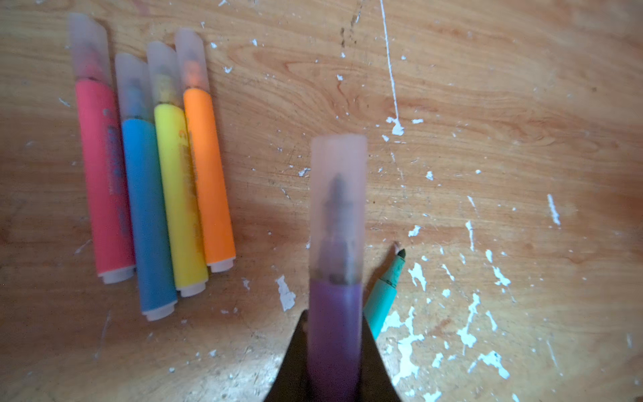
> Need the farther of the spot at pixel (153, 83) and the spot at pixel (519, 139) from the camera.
The spot at pixel (519, 139).
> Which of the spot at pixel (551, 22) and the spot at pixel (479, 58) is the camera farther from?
The spot at pixel (551, 22).
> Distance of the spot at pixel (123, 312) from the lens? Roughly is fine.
About 119 millimeters.
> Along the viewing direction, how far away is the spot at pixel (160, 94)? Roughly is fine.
About 127 millimeters.
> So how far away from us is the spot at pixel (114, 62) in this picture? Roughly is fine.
About 134 millimeters.
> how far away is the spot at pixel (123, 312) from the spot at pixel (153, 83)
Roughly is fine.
About 118 millimeters.
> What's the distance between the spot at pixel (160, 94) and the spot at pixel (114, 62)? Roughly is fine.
About 40 millimeters.
